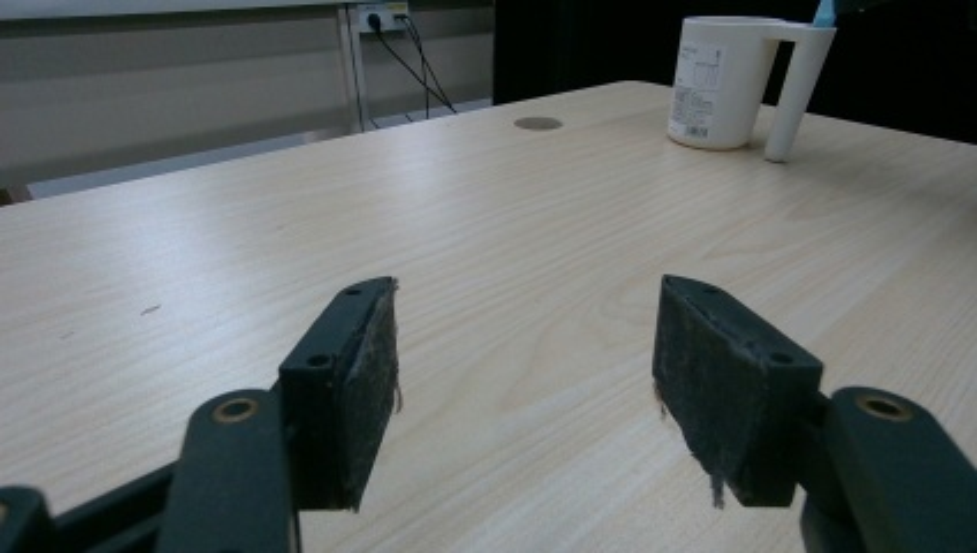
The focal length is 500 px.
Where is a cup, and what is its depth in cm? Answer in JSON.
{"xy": [717, 79], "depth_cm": 38.8}
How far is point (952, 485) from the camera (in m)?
0.051
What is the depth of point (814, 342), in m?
0.212
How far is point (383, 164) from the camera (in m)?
0.388
